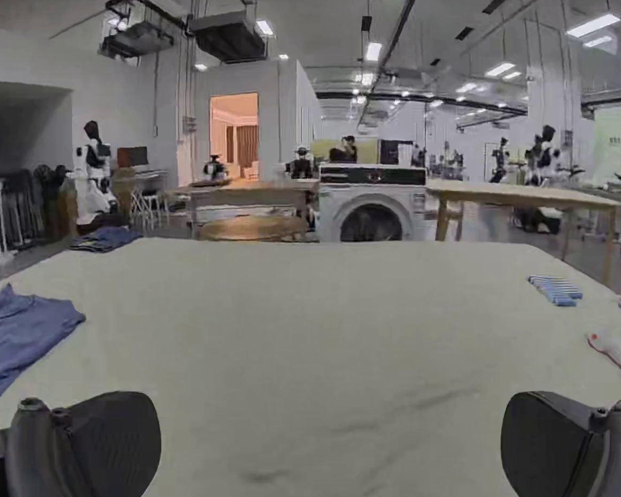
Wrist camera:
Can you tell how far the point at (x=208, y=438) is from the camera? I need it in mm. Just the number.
311
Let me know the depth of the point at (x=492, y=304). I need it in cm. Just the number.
62.1
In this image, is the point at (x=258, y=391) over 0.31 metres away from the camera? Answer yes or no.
yes
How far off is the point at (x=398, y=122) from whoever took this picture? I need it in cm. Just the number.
723.9
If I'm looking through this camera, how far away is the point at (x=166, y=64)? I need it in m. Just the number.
5.177
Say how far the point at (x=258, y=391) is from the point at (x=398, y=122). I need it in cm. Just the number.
801.0
